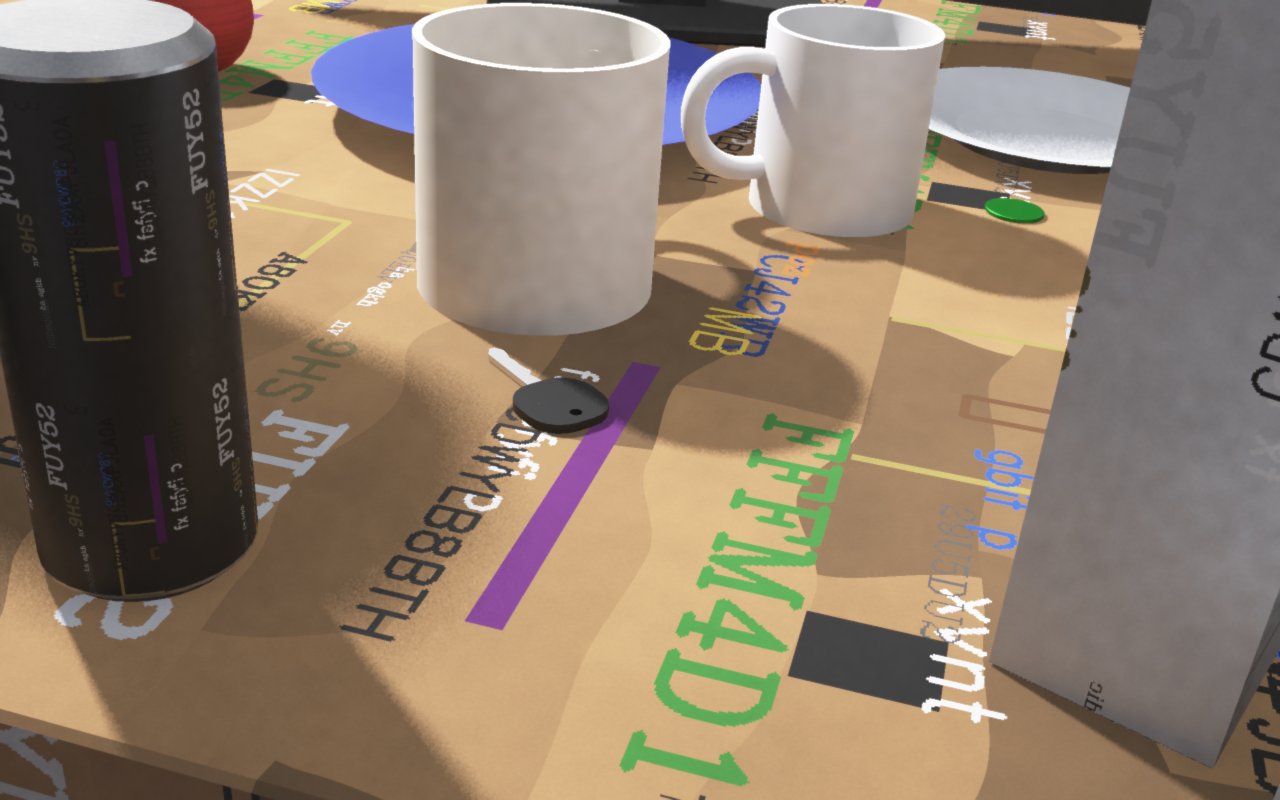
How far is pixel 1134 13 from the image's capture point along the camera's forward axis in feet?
3.339

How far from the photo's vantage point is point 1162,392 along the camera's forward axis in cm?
27.7

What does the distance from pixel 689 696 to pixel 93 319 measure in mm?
155

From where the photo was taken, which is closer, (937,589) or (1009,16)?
(937,589)

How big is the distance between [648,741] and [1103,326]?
0.132 metres

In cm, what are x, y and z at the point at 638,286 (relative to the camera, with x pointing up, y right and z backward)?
(4.0, -0.1, -48.1)

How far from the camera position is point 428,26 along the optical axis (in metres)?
0.464

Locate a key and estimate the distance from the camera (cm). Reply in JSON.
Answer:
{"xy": [552, 399], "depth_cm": 42.1}

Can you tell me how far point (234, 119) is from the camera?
2.103 feet

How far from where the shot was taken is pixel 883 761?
0.976 feet

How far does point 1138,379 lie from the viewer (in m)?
0.279

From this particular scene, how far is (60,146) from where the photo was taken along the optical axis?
10.53 inches

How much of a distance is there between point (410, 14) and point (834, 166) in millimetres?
387

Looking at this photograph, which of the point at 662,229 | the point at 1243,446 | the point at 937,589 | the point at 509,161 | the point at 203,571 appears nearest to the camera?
the point at 1243,446

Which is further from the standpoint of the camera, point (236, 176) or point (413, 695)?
point (236, 176)

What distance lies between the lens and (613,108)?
0.435m

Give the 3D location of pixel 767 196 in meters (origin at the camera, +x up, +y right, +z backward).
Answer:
(0.086, 0.054, -0.572)

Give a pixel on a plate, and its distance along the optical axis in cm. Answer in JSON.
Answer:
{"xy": [1031, 117], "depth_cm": 71.5}
